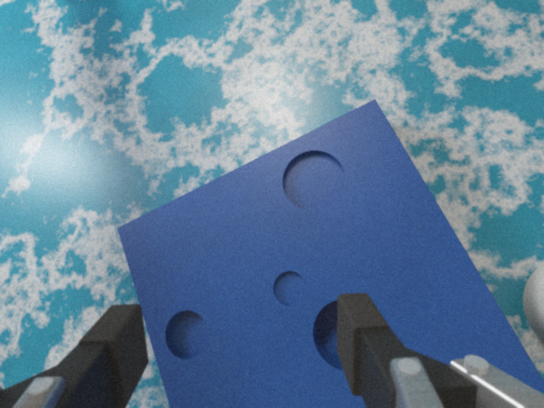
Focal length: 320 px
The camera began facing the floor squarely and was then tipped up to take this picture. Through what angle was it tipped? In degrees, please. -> 17°
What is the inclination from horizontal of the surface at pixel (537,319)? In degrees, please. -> 89°
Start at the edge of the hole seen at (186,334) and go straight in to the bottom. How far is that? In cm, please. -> 0.7 centimeters
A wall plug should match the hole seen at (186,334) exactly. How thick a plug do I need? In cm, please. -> 2.7 centimeters
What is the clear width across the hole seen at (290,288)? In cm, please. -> 1.9 centimeters
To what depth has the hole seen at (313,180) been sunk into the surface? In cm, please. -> 0.5 centimeters
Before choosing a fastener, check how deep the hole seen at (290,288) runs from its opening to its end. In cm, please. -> 0.3 centimeters
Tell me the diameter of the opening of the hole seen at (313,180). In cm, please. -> 3.7 centimeters
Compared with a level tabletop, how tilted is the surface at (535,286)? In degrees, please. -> 89°
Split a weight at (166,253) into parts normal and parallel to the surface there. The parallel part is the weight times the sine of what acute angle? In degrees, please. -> 0°
